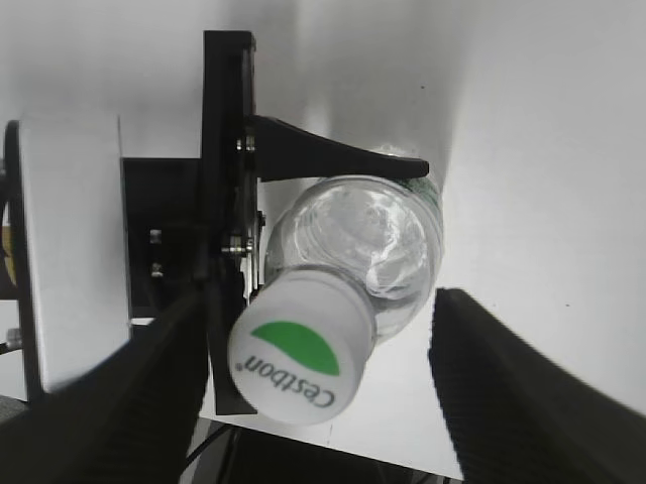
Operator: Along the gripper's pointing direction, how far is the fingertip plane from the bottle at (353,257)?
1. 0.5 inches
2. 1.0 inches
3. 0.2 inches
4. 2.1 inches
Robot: 4
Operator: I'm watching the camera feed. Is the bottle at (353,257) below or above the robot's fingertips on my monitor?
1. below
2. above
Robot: 2
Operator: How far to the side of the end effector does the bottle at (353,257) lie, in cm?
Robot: 1.3 centimeters right
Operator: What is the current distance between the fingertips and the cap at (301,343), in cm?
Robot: 1.0 centimeters
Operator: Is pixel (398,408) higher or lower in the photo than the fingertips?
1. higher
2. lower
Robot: 2
